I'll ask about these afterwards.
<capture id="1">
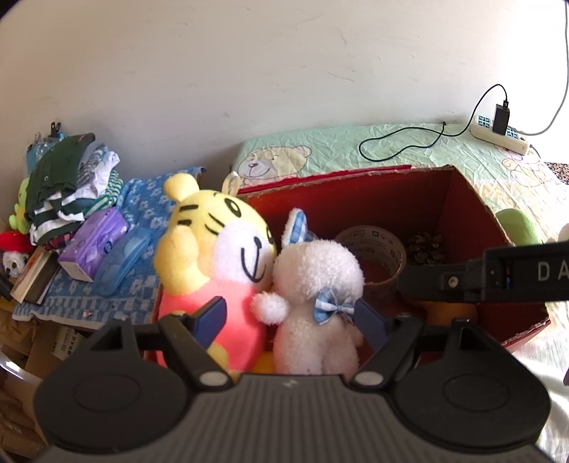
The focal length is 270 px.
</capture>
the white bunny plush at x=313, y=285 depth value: 0.185 m
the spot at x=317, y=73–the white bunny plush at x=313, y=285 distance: 0.515 m
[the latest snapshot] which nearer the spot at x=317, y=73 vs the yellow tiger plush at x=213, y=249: the yellow tiger plush at x=213, y=249
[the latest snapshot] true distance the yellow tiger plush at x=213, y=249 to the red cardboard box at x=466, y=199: 0.238 m
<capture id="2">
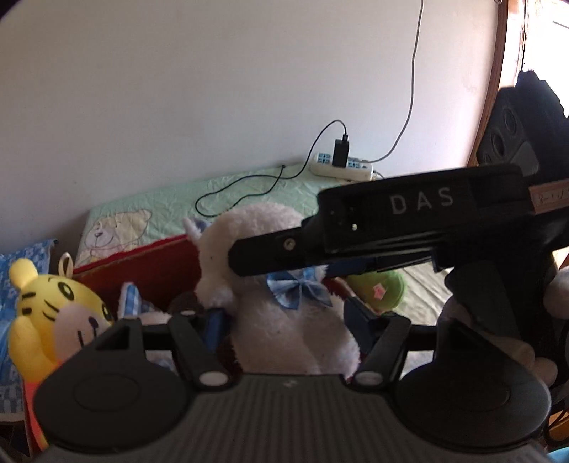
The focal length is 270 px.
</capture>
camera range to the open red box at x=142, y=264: 0.231 m
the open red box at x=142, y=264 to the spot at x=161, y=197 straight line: 0.373 m
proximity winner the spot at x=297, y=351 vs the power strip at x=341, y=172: the spot at x=297, y=351
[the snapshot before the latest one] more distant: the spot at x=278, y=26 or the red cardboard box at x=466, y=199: the spot at x=278, y=26
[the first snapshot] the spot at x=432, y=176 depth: 0.245 m
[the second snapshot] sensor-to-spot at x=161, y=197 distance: 0.550 m
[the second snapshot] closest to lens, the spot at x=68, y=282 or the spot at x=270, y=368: the spot at x=270, y=368
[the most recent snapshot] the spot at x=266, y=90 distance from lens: 0.572 m
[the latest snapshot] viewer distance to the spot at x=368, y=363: 0.067 m
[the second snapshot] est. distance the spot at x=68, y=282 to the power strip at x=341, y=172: 0.633 m
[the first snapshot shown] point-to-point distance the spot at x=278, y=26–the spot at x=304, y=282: 0.532 m
